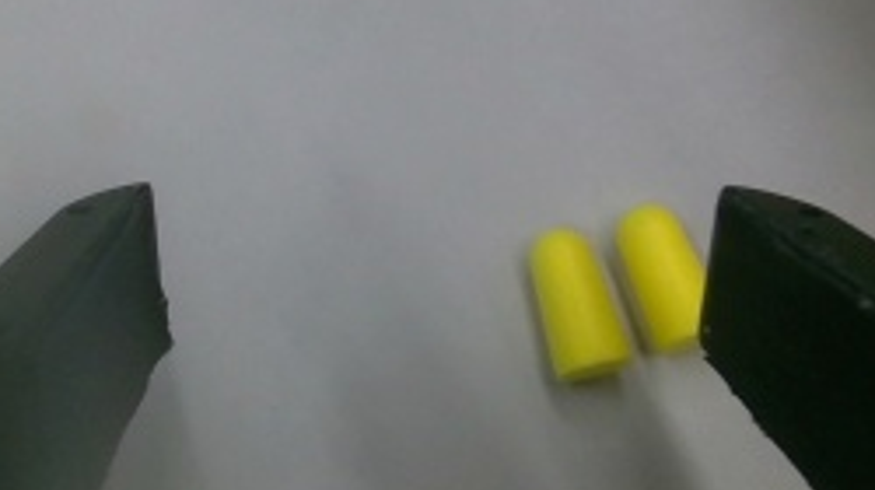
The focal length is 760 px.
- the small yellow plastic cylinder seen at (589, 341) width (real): 1.1cm
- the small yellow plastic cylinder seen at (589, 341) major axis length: 2.5cm
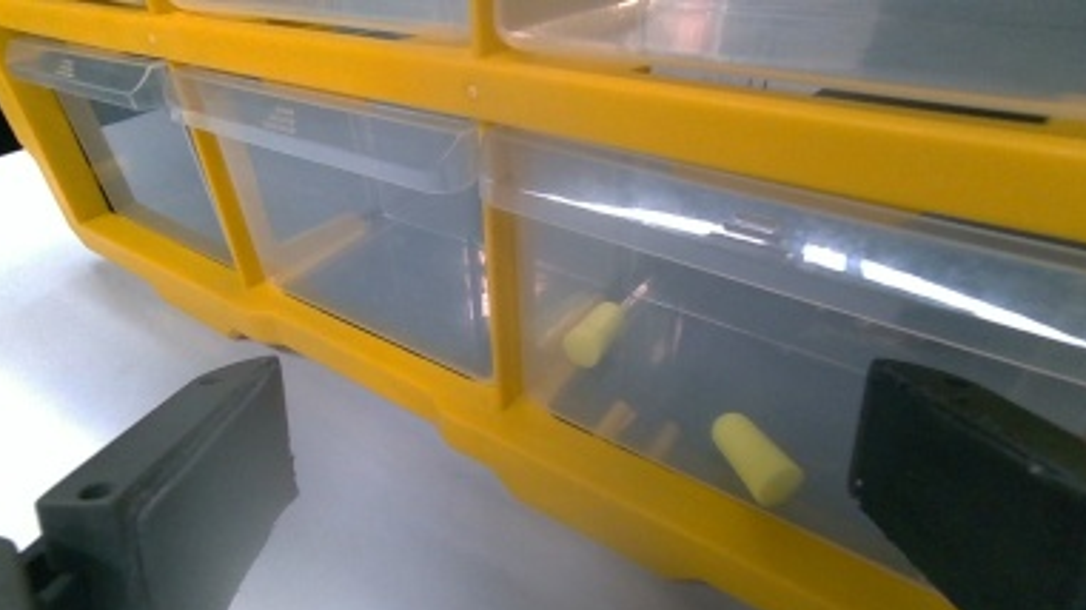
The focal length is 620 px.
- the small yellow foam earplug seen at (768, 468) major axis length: 2.3cm
